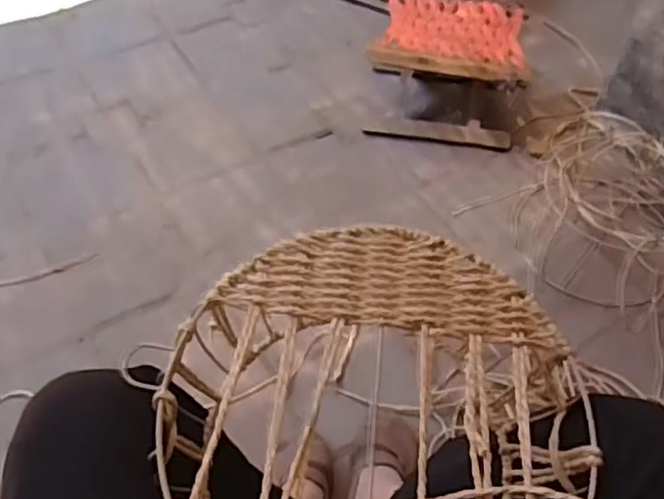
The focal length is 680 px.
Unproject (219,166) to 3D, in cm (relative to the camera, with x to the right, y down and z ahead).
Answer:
(-20.7, -15.2, 128.5)

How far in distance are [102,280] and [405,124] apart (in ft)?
2.134

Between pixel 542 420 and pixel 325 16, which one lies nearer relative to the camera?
pixel 542 420

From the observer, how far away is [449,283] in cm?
49.1

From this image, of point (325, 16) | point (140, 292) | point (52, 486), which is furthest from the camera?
point (325, 16)

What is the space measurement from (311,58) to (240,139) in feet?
1.083

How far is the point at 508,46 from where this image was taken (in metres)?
1.280

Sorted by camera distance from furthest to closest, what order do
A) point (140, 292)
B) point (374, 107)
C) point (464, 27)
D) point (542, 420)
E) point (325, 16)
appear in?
point (325, 16) > point (374, 107) > point (464, 27) > point (140, 292) > point (542, 420)

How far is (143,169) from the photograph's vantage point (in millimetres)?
1281

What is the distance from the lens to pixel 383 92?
1468mm

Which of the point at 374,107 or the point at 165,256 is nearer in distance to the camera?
the point at 165,256

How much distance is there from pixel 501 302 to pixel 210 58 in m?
1.157

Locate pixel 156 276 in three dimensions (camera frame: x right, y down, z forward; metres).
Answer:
(-0.281, 0.046, 1.103)

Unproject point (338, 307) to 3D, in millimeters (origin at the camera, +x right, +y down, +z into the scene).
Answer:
(5, 41, 475)

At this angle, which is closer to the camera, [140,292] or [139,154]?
[140,292]

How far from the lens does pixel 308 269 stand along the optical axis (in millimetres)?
488

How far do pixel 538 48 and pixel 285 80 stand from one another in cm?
57.5

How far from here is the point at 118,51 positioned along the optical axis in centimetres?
146.6

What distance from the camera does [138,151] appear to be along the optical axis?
1.306 metres

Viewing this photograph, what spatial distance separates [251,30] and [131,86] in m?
0.329

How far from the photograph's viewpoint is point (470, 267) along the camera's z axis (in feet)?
1.639

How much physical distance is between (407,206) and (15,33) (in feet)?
2.867

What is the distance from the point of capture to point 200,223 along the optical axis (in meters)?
1.194
